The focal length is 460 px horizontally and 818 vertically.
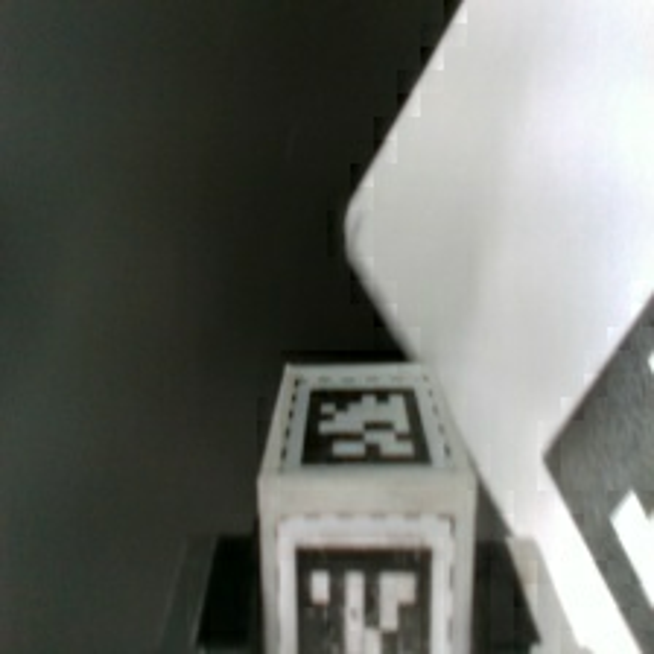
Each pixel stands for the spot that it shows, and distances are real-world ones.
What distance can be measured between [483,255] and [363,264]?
0.99 inches

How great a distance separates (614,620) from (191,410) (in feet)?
0.336

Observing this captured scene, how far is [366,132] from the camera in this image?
0.310 ft

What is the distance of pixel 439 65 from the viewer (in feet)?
0.302

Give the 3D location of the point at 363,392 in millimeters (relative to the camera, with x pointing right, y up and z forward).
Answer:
(6, -7, 80)

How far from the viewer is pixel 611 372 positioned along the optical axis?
100mm

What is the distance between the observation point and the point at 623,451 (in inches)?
4.04

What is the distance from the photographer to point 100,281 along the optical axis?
0.328 feet

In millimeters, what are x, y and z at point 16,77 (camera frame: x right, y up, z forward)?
(-65, 28, 94)

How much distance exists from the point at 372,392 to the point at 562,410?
0.049m

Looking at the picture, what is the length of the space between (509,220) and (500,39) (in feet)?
0.067

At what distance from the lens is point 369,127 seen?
0.094 meters

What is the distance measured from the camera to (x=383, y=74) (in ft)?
0.304

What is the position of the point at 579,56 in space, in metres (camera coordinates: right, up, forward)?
(0.049, 0.029, 0.091)

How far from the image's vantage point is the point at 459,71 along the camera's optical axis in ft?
0.302

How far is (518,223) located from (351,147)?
1.41 inches

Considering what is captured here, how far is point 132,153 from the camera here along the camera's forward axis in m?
0.096

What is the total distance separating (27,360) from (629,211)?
130mm
